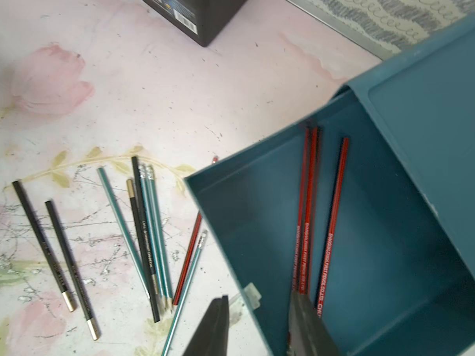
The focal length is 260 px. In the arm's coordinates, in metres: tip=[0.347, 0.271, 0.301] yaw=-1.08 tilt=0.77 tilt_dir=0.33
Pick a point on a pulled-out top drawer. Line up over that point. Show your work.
Pulled-out top drawer: at (393, 257)
Going straight down, the gripper lands at: (239, 282)
Offset right in the picture ≈ 0.144 m
Offset up in the picture ≈ 0.013 m
Picture right, in the arm's axes = (cos(yaw), sin(yaw)) = (cos(-1.08), sin(-1.08)) = (0.471, -0.882)
Picture up, in the arm's axes = (-sin(yaw), cos(yaw)) = (0.882, 0.471)
Move = offset right · picture right + offset up · picture up = 0.144 · (0.471, -0.882) + 0.013 · (0.882, 0.471) = (0.079, -0.121) m
Target = tip + move = (0.347, 0.271) + (0.079, -0.121) = (0.426, 0.150) m
Length of the move = √(0.079² + (-0.121)²) = 0.145 m
Lined up before the move (within 0.02 m)? 0.145 ≥ 0.02, so no
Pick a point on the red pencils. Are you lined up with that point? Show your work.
Red pencils: at (334, 216)
Going straight down, the gripper lands at: (239, 282)
Offset right in the picture ≈ 0.088 m
Offset up in the picture ≈ 0.046 m
Picture right, in the arm's axes = (cos(yaw), sin(yaw)) = (cos(-1.08), sin(-1.08)) = (0.471, -0.882)
Picture up, in the arm's axes = (-sin(yaw), cos(yaw)) = (0.882, 0.471)
Move = offset right · picture right + offset up · picture up = 0.088 · (0.471, -0.882) + 0.046 · (0.882, 0.471) = (0.082, -0.056) m
Target = tip + move = (0.347, 0.271) + (0.082, -0.056) = (0.429, 0.215) m
Length of the move = √(0.082² + (-0.056)²) = 0.099 m
Lined up (within 0.02 m)? 0.099 ≥ 0.02, so no
